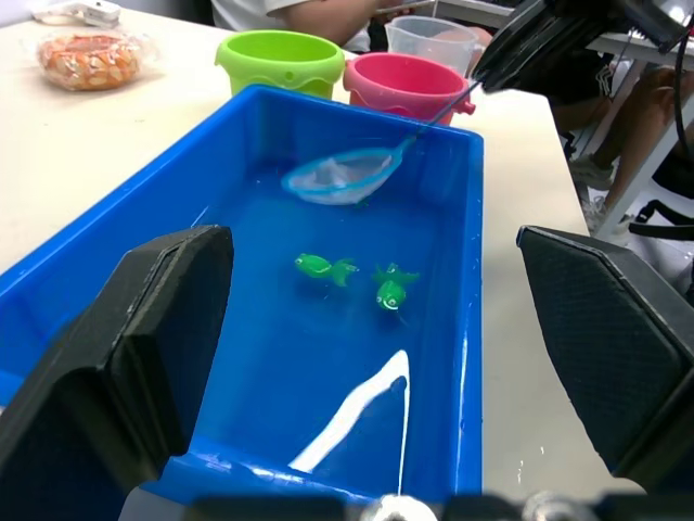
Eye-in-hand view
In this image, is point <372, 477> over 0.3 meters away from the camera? no
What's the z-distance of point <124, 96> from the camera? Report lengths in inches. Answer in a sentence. The depth of point <124, 96> is 18.9 inches.
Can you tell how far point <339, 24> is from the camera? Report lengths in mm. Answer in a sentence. The estimated depth of point <339, 24> from the camera is 863 millimeters.
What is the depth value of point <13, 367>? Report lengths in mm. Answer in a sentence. Measured from the camera, point <13, 367> is 168 millimeters away.
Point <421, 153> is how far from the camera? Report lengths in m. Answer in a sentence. The camera is separated from point <421, 153> by 0.326 meters.
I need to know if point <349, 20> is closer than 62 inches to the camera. yes
